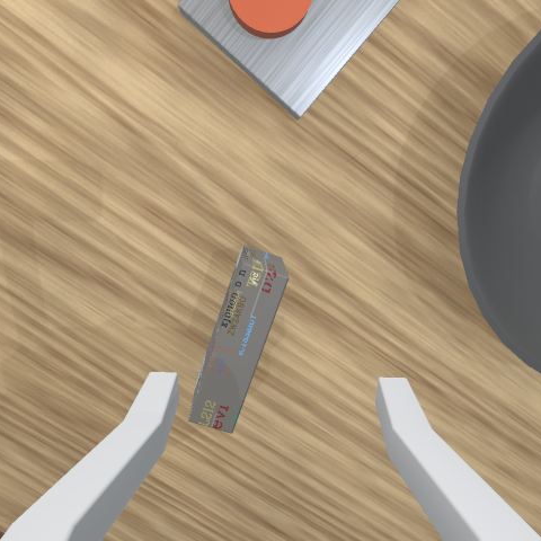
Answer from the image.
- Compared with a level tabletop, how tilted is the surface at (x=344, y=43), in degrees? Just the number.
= 0
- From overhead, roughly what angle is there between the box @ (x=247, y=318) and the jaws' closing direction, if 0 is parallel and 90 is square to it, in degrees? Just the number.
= 72
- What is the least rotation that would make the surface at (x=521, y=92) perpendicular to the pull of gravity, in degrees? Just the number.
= 43
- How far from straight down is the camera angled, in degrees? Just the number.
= 13
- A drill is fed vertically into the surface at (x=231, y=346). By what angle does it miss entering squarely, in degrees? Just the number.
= 0
